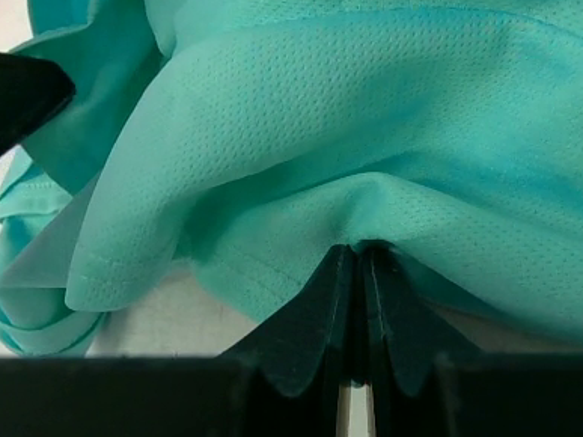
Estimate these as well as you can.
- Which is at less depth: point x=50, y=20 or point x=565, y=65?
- point x=565, y=65
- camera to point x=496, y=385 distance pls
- 3.2 cm
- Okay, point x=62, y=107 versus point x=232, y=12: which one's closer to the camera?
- point x=232, y=12
